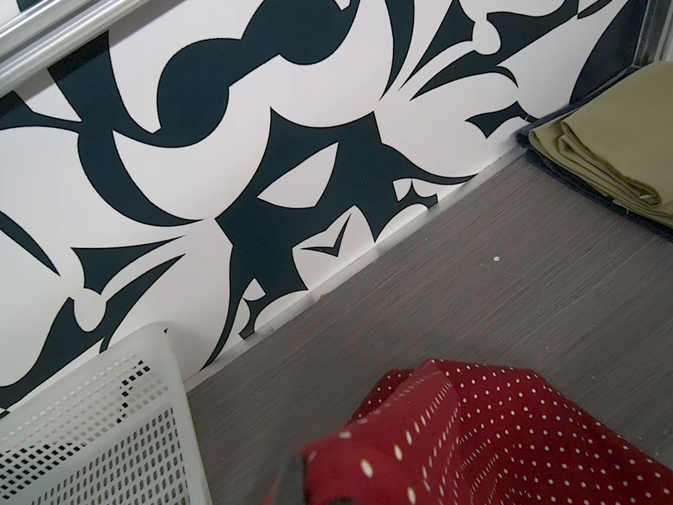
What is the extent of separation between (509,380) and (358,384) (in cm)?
16.5

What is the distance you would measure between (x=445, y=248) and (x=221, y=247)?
0.992 feet

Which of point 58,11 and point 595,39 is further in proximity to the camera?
point 595,39

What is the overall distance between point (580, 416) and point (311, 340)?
0.300m

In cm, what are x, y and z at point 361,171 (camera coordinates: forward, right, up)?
(54.1, 3.2, 10.2)

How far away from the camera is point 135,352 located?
1.594ft

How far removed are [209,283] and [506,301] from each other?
37.0cm

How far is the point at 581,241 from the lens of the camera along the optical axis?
0.510 m

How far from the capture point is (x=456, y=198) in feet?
2.072

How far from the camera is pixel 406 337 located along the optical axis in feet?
1.640

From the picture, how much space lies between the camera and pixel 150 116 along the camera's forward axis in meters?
0.371

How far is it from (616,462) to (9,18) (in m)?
0.591

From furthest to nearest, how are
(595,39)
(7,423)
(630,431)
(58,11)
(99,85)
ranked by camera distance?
1. (595,39)
2. (7,423)
3. (630,431)
4. (99,85)
5. (58,11)

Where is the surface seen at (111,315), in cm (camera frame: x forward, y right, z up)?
(46.3, -27.5, -7.2)

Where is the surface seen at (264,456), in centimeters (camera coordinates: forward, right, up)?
(45.9, -8.6, -22.2)

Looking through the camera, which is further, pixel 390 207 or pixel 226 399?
pixel 390 207

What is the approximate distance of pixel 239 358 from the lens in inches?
21.57

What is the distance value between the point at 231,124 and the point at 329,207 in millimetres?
178

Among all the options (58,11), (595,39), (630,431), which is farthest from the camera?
(595,39)

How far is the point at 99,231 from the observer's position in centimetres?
40.4

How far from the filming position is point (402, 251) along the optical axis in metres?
0.578

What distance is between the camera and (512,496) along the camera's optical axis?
1.169 ft
